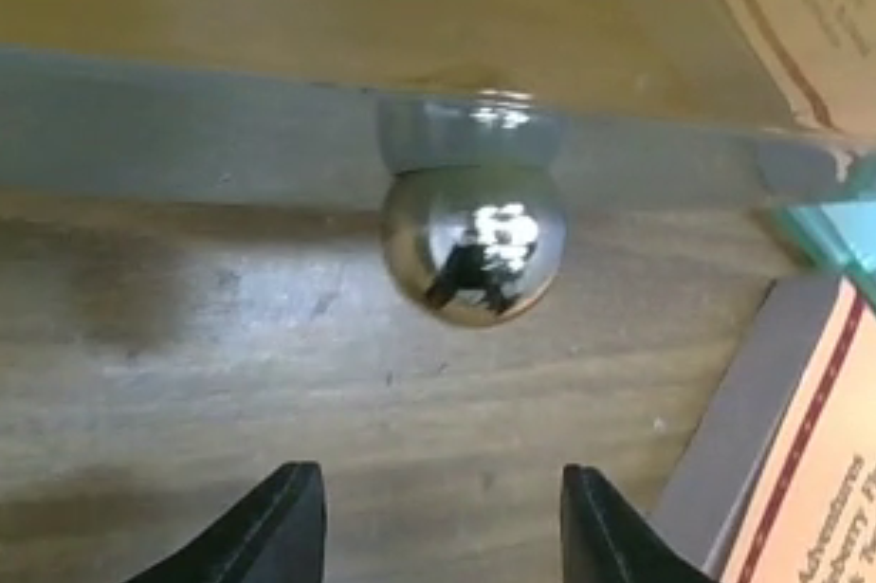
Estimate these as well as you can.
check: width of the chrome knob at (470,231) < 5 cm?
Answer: Yes.
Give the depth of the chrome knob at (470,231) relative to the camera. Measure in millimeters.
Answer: 128 mm.
